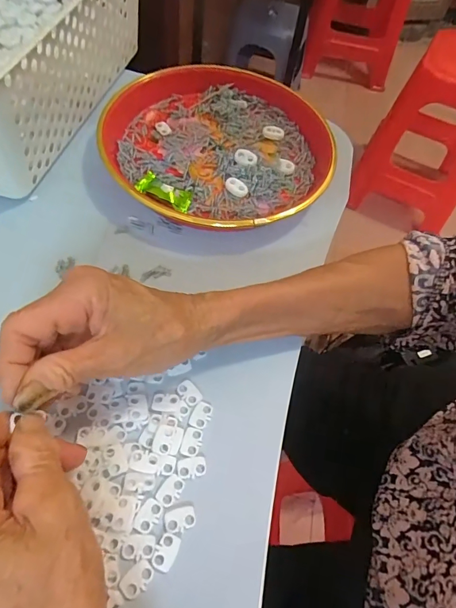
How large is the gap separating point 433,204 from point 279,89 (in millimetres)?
1205

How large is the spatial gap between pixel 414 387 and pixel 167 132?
400mm

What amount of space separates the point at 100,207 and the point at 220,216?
10.7cm

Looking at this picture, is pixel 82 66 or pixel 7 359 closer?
pixel 7 359

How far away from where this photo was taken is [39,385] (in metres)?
0.21

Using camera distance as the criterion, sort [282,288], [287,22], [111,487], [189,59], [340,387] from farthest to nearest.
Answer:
[189,59]
[287,22]
[340,387]
[282,288]
[111,487]

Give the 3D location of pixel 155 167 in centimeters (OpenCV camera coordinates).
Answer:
(-6.9, -13.0, 39.1)

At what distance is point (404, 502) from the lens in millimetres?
343

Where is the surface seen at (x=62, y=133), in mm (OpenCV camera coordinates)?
(-152, -158, 380)

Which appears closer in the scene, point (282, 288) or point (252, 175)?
point (282, 288)

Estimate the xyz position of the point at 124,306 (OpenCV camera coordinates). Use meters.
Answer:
(-0.058, 0.001, 0.229)

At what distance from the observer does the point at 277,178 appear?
390mm

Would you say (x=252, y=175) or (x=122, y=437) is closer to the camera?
(x=122, y=437)

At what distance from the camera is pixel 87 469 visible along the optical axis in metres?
0.25

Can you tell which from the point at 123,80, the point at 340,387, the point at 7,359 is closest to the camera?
the point at 7,359

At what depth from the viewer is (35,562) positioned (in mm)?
161

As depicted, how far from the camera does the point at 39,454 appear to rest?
192 millimetres

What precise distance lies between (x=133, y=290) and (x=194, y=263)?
118 mm

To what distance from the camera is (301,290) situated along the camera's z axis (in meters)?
0.28

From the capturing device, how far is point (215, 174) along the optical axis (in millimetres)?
394

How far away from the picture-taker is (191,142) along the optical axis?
0.42 metres

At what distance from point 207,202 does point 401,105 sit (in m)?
1.08

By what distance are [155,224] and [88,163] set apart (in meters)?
0.10
